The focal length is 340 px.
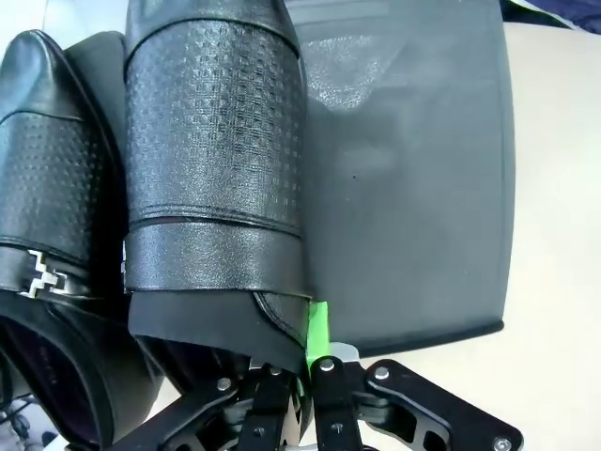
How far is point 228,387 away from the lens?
3.94 inches

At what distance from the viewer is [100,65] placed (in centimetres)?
16.7

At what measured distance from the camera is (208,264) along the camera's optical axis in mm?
97

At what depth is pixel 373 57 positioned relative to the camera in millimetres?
165

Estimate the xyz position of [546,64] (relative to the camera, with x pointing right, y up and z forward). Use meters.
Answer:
(0.246, 0.169, 0.252)

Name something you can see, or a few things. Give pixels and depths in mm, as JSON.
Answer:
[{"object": "held shoe", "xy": [217, 160], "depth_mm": 101}, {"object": "buckled shoe", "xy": [47, 179], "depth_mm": 145}]

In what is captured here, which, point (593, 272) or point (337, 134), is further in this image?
point (593, 272)

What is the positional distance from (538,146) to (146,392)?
38.3cm

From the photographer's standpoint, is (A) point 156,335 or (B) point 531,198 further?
(B) point 531,198

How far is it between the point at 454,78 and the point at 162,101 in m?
0.154

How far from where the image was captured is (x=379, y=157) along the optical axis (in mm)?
186

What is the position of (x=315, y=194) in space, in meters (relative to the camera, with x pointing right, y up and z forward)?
(0.007, 0.021, 0.195)

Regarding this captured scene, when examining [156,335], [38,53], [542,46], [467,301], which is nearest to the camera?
[156,335]

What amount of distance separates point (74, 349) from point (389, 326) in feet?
0.642

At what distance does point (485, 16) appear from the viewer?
0.492ft

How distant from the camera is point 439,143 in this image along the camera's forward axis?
181mm

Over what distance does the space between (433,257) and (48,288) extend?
222mm

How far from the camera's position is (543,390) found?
29.2 centimetres
